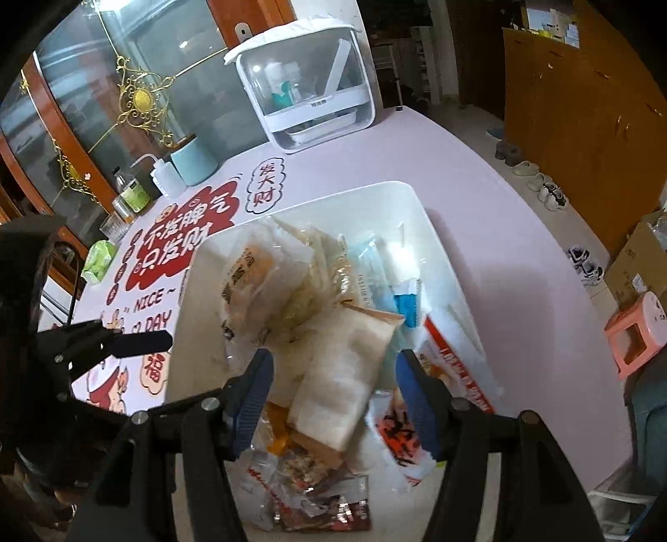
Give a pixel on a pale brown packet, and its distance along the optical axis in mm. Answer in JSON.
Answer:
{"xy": [342, 375], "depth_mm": 183}

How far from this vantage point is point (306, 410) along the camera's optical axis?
0.601ft

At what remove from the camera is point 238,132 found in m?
0.615

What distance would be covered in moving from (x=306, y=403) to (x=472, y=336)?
132 mm

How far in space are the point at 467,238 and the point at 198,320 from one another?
31.7 cm

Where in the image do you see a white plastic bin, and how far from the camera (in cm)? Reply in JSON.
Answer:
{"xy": [421, 208], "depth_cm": 20.0}

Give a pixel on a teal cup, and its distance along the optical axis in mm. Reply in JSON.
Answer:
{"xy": [194, 160], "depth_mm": 541}

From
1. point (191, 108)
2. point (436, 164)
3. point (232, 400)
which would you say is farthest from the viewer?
point (191, 108)

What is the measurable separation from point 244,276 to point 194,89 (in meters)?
0.673

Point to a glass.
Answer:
(112, 227)

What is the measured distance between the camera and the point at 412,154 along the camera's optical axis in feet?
1.326

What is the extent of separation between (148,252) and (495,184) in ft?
2.318

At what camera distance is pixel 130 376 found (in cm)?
29.4

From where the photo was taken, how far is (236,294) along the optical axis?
206mm

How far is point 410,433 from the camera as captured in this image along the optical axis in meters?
0.124

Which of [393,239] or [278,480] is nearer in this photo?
[278,480]

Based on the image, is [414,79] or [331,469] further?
[414,79]

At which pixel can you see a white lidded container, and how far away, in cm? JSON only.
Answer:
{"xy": [308, 96], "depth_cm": 42.1}

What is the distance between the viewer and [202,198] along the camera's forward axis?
0.530 m

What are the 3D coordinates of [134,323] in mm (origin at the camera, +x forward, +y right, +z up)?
(358, -366, -66)

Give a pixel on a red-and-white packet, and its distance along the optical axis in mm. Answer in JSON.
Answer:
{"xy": [454, 367], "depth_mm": 128}

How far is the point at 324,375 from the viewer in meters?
0.189

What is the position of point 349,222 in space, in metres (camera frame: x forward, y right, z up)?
(0.267, 0.016, 0.069)
